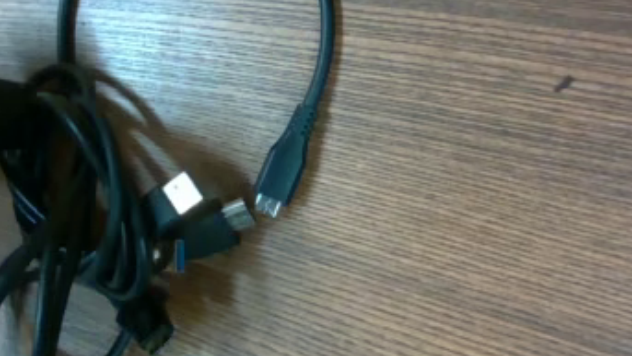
Please report the distance between the lens and the surface at (393, 344). Reply in plain English.

23cm or so.

What's the distance to the surface at (433, 284) from the camera position? Reply in plain English.

The depth is 22cm.

Need depth of the surface at (548, 117) from the camera. Reply in plain English.

That's 22cm.

Distance from the surface at (358, 316) to the surface at (548, 117)? Reply in plain English.

They're about 10cm apart.

Need depth of the surface at (161, 107) from the camera. Reply in plain English.

Estimated at 26cm.

